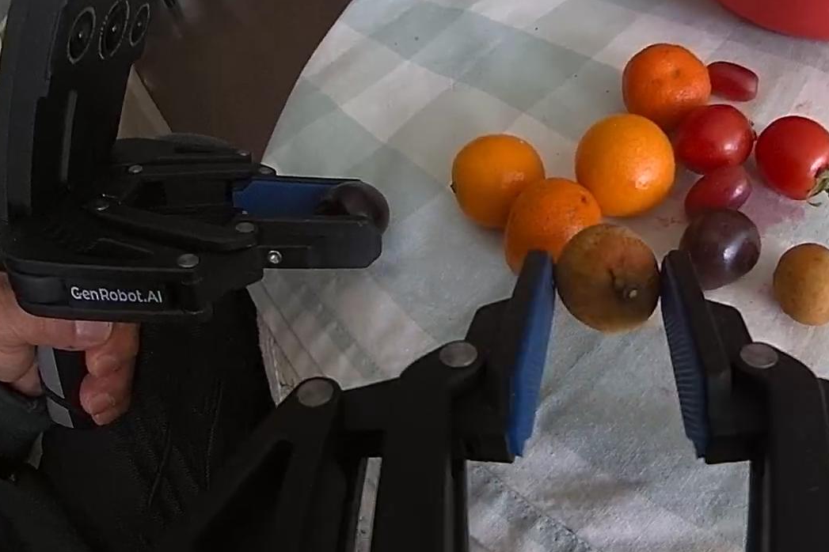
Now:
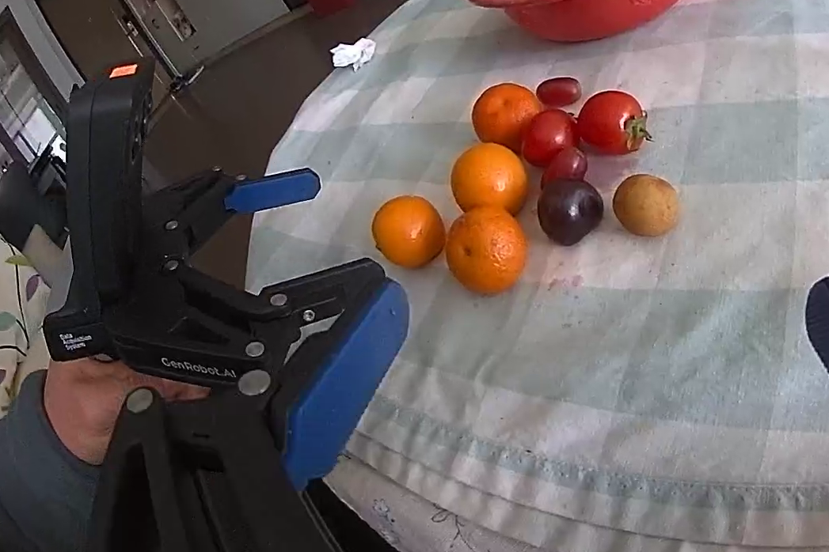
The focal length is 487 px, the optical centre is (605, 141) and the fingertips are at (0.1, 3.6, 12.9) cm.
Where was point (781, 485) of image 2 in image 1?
out of view
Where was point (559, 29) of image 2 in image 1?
[748, 5]
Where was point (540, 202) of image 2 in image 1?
[689, 224]
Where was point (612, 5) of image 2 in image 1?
[823, 10]
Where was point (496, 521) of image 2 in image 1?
out of view
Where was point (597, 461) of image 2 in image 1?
out of view
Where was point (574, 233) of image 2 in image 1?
[715, 279]
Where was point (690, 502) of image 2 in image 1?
out of view
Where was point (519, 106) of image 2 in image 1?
[690, 83]
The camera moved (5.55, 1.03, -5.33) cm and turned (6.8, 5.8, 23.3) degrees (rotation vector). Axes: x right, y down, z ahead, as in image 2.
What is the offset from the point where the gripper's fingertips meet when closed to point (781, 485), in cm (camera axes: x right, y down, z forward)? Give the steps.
In image 1: out of view, so can't triangulate
Estimated depth ≈ 11.4 cm
Right of the camera ≈ 5.4 cm
Down from the camera ≈ 10.5 cm
Offset = (right, down, depth) - fingertips = (5.4, 10.5, 11.4) - (0.1, 3.6, 12.9) = (5.3, 6.9, -1.5) cm
Between the fingers? no
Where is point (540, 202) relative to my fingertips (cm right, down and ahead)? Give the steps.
In image 1: (689, 224)
Lens distortion: small
With the camera's turn undone = (689, 224) rotated by (-6.8, -5.8, -23.3) degrees = (679, 251)
Disparity in x = 679 - 540 = 139 px
Pixels from centre = 679 - 605 = 74 px
Depth = (focal length * move right - pixels from centre * move ahead) / disparity = (487 * 5.55 - 74 * (-5.33)) / 139 = (2702.85 - (-394.42)) / 139 = 3097.27 / 139 = 22.3 cm
Right of the camera = (x - centre x) * depth / focal length = (540 - 605) * 22.3 / 487 = -3.0 cm
Down from the camera = (y - centre y) * depth / focal length = (202 - 141) * 22.3 / 487 = 2.8 cm
Offset = (right, down, depth) - fingertips = (-3.0, 2.8, 22.3) - (0.1, 3.6, 12.9) = (-3.1, -0.8, 9.4) cm
Between the fingers? no
